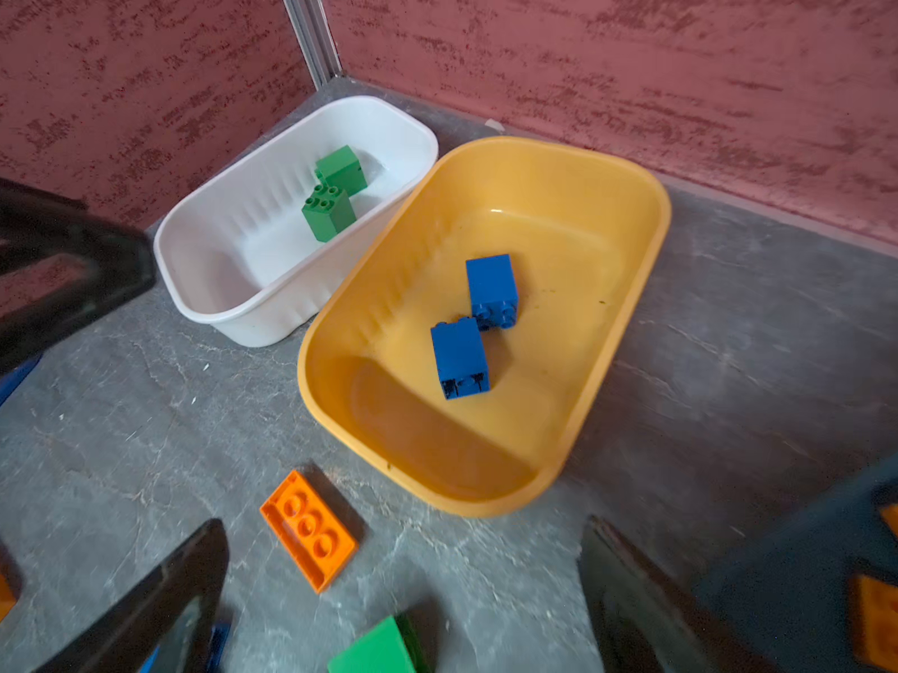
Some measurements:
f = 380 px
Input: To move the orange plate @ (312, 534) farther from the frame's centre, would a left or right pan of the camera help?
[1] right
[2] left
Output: 1
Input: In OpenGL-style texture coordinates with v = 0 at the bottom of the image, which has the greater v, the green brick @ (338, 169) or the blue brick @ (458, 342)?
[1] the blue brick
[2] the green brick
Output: 2
